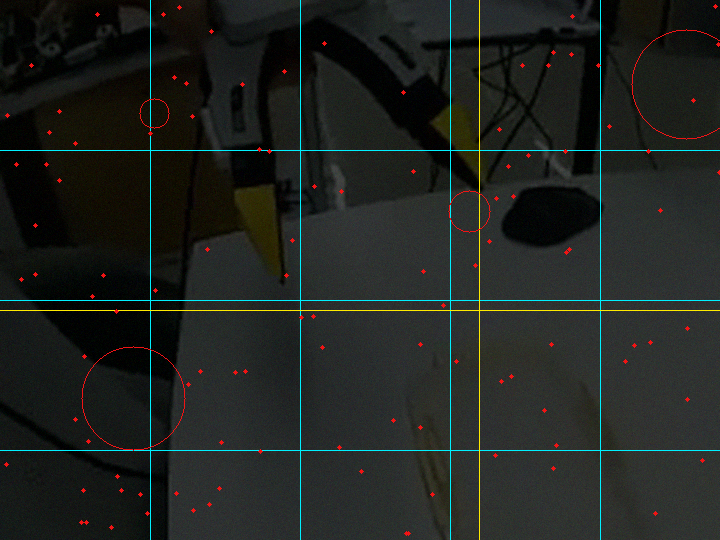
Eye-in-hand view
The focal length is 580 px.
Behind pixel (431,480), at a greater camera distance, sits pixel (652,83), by 3.10 metres.
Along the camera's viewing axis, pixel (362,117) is 3.06 metres out.
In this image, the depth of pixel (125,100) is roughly 1.70 metres.
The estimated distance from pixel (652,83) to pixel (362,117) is 1.96 metres.
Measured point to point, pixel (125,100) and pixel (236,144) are 1.65 metres apart.
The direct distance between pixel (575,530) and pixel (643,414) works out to 0.10 metres.
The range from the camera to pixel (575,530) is 0.27 metres.
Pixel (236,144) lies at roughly 0.29 metres from the camera.
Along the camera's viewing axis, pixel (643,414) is 0.33 metres out.
